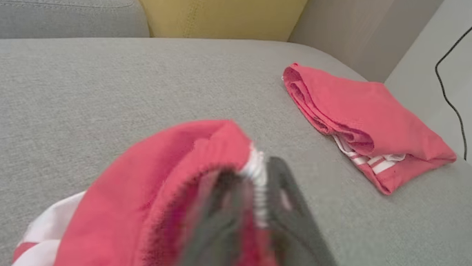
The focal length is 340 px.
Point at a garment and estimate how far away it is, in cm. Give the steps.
Pixel: (352, 110)
Opposite edges: (309, 67), (420, 173)
Apparent size = √((420 - 309)² + (173 - 67)²) = 153 px
True size ≈ 18.2 cm
Depth = focal length × true size / apparent size = 340 × 18.2 / 153 = 40.4 cm
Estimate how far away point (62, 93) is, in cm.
27.4
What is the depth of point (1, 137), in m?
0.22
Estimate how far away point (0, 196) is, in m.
0.19
